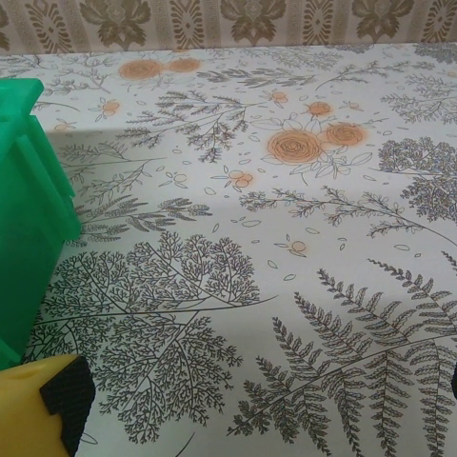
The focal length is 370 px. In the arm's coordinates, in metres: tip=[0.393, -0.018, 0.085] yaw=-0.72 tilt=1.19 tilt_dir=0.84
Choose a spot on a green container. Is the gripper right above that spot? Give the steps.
Green container: pixel (20, 218)
Where the gripper would land: (271, 442)
Error right in the picture ≈ -0.108 m
Error up in the picture ≈ 0.077 m
Picture right, in the arm's axes = (cos(yaw), sin(yaw)) = (cos(-0.72), sin(-0.72)) = (0.752, -0.659)
Picture up, in the arm's axes = (-sin(yaw), cos(yaw)) = (0.659, 0.752)
Move = error right × picture right + error up × picture up = -0.108 × (0.752, -0.659) + 0.077 × (0.659, 0.752) = (-0.030, 0.129) m
Target = tip + move = (0.393, -0.018) + (-0.030, 0.129) = (0.363, 0.111) m
Length of the move = √((-0.030)² + 0.129²) = 0.132 m
Lined up (within 0.02 m)? 0.132 ≥ 0.02, so no
